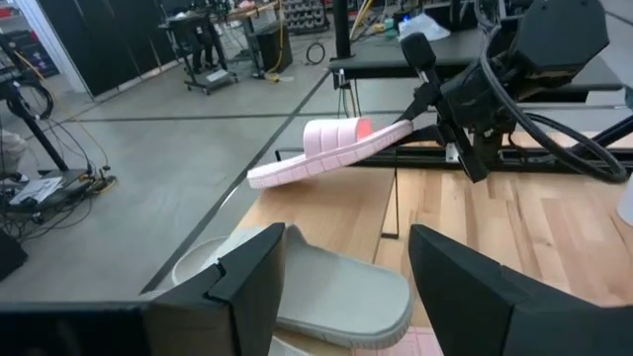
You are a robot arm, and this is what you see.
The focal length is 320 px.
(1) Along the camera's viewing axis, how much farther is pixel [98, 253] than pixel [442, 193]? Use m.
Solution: About 1.37 m further away.
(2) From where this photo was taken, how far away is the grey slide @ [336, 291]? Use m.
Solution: 0.31 m from the camera.
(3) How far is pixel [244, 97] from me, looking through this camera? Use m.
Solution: About 3.98 m from the camera.
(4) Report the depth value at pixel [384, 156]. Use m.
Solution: Looks like 0.78 m.
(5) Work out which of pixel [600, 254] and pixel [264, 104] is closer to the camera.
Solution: Pixel [600, 254].
